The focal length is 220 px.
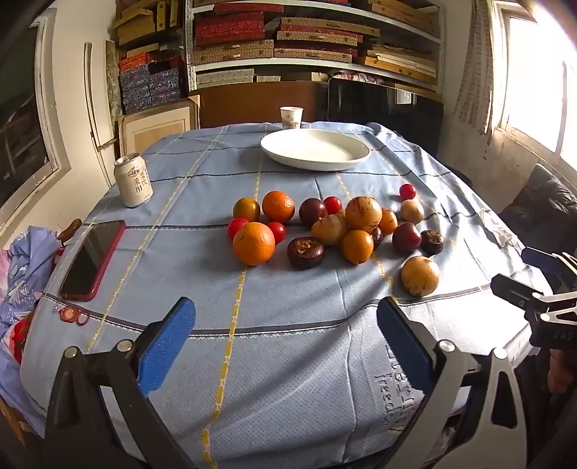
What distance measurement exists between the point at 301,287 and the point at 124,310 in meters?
0.199

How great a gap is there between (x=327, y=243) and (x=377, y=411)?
187 millimetres

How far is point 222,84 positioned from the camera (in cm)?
120.3

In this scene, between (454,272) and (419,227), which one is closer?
(454,272)

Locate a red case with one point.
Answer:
[93,260]

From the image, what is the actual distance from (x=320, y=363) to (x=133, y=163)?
0.399 meters

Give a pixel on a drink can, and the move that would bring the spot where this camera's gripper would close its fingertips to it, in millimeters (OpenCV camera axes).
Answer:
[132, 180], offset (-269, -136, 184)

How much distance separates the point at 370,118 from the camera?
4.237ft

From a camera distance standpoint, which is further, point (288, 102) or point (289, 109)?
point (288, 102)

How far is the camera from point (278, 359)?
6.00 inches

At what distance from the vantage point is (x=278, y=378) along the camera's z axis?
0.138 meters

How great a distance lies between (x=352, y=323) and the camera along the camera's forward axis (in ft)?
0.531

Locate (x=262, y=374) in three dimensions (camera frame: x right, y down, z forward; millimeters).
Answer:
(-17, 101, 142)

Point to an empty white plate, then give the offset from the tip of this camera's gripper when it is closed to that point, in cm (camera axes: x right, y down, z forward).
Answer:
(315, 149), offset (7.7, -25.8, 39.7)

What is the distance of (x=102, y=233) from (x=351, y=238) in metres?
0.380

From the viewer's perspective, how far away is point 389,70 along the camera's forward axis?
110.8cm

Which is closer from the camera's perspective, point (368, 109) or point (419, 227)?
point (419, 227)

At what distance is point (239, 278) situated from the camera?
23.3cm

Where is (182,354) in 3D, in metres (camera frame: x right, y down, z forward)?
(-0.087, 0.098, 0.155)

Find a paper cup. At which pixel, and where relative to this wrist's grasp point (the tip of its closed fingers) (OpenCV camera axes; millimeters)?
[291,117], offset (20, -407, 485)

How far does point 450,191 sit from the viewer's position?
40.9 centimetres
